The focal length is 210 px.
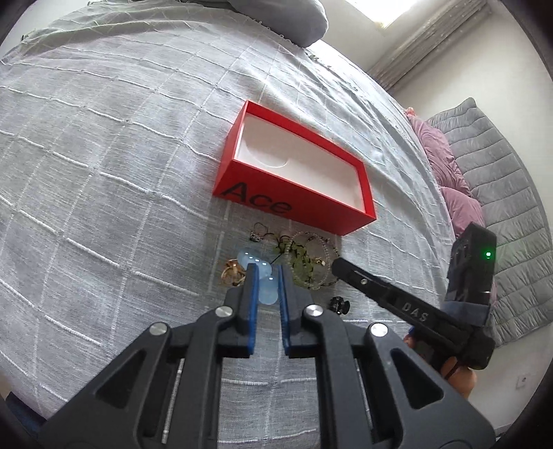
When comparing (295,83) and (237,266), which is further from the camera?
(295,83)

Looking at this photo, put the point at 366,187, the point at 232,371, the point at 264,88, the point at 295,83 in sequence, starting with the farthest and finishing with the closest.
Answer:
the point at 295,83 > the point at 264,88 > the point at 366,187 > the point at 232,371

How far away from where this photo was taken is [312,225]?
24.2cm

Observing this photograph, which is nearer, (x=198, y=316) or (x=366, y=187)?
(x=198, y=316)

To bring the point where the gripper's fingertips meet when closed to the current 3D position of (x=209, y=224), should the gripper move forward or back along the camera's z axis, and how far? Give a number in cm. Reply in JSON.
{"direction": "forward", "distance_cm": 5.1}

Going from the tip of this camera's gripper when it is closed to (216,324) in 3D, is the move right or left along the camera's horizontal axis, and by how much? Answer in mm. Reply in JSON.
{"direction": "left", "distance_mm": 18}

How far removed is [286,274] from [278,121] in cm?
17.9

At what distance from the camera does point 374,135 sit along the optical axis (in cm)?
48.9

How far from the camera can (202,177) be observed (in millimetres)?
197

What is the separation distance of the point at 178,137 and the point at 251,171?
101mm

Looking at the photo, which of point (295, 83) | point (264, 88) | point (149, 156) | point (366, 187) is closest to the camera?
point (149, 156)

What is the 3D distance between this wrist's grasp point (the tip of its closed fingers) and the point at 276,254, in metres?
0.076

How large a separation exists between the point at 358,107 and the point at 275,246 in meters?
0.534

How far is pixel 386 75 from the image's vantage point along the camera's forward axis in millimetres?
1732

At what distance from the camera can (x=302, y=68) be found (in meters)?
0.474

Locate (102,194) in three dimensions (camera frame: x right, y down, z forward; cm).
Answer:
(-13.7, -2.0, 13.7)

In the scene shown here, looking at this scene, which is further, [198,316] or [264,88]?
[264,88]

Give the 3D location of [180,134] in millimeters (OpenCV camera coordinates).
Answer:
(-95, -90, 204)

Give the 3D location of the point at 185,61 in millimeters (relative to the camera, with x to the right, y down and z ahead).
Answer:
(-139, -264, 269)

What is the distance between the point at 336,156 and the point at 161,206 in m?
0.218

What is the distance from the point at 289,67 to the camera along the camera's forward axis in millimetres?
446

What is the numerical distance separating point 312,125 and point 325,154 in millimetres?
131

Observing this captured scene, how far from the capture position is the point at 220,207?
0.642 ft

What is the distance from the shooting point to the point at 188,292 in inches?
5.80

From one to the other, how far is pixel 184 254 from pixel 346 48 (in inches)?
100.86

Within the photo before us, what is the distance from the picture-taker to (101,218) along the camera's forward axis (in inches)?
5.12

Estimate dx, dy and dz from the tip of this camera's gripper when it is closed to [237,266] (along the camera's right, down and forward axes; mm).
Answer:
(-24, 4, 36)
